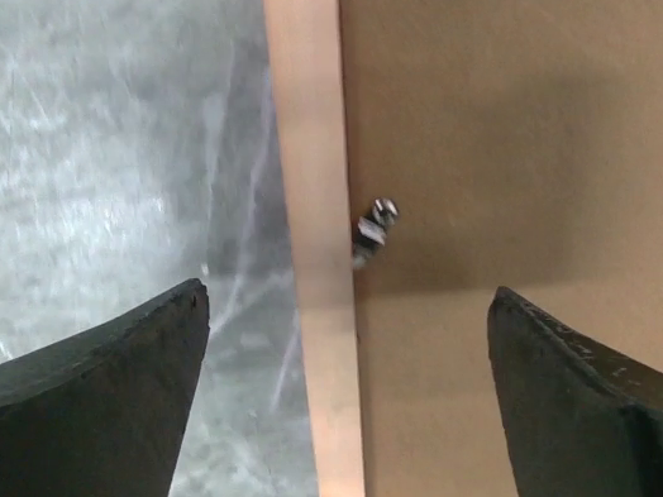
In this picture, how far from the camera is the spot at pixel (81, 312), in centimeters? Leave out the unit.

16.9

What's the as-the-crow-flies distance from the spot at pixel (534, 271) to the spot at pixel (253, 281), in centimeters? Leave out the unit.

8.7

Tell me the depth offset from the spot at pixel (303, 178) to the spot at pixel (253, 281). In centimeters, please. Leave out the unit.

3.4

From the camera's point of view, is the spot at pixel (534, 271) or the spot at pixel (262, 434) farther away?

spot at pixel (262, 434)

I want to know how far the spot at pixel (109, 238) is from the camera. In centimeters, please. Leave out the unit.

15.8

